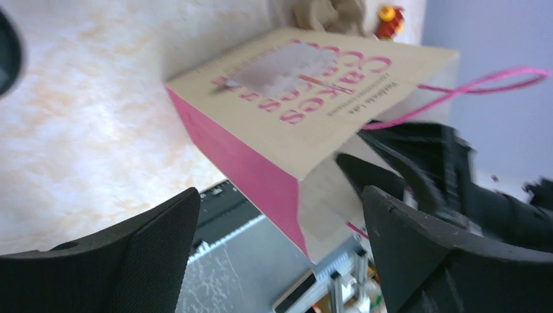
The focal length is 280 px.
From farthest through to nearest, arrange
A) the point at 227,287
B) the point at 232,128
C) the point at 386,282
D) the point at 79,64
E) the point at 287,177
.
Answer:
1. the point at 227,287
2. the point at 79,64
3. the point at 232,128
4. the point at 287,177
5. the point at 386,282

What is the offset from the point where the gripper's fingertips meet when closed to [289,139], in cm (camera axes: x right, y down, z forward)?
(0.6, -3.2, 5.2)

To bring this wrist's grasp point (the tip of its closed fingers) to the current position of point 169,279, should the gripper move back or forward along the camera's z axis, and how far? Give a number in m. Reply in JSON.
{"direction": "back", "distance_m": 0.041}

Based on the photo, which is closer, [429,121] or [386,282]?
[386,282]

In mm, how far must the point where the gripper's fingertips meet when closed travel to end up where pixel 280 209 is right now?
85

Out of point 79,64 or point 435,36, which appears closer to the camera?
point 79,64

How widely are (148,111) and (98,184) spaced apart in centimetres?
12.1

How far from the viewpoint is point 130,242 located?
80mm

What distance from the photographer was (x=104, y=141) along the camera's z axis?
364 mm

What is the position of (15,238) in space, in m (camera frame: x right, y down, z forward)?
(-0.331, 0.103, 0.349)

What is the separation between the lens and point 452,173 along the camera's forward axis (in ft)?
0.667

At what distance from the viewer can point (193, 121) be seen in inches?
13.14

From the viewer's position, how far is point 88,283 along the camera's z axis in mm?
63

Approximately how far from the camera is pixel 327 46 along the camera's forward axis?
1.047 feet

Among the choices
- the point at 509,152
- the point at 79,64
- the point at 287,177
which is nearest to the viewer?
the point at 287,177

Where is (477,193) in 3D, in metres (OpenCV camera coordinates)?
(0.146, 0.028, 0.208)

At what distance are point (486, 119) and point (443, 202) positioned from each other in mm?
684

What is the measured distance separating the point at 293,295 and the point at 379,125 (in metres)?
0.683

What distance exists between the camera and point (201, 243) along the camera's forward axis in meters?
0.524

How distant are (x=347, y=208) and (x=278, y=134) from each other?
0.110m

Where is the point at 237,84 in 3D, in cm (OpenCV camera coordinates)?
(-4.7, -7.6, 29.8)

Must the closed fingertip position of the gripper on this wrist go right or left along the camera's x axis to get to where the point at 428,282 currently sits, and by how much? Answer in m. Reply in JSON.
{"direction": "right", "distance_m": 0.044}

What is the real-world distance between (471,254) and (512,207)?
0.194 meters

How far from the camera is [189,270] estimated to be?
20.96 inches

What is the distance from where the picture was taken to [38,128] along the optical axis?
1.045ft

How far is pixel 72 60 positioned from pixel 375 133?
1.098 feet

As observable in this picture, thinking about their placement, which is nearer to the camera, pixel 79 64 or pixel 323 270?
pixel 79 64
